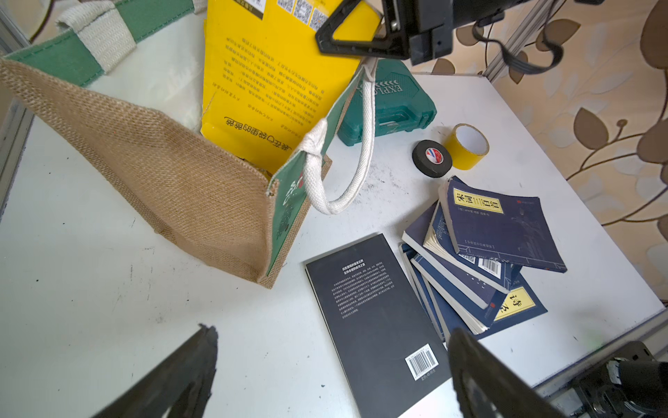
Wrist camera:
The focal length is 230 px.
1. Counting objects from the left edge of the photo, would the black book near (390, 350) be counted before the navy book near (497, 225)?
yes
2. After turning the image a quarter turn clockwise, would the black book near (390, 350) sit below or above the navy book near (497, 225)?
above
